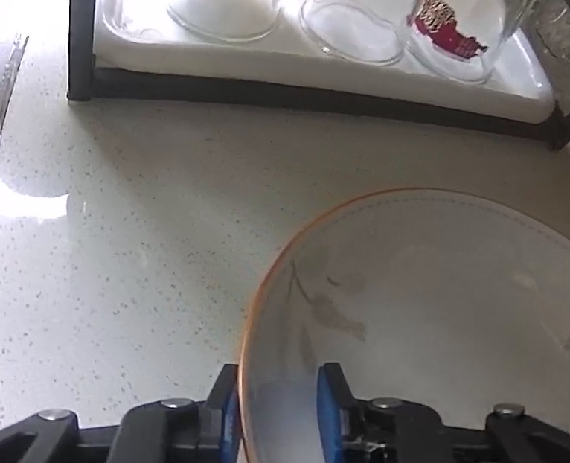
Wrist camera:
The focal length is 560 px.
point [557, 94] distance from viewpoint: 12.9 in.
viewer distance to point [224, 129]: 10.0 in.
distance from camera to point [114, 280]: 8.0 in.
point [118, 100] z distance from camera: 9.6 in.
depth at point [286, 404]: 6.2 in.
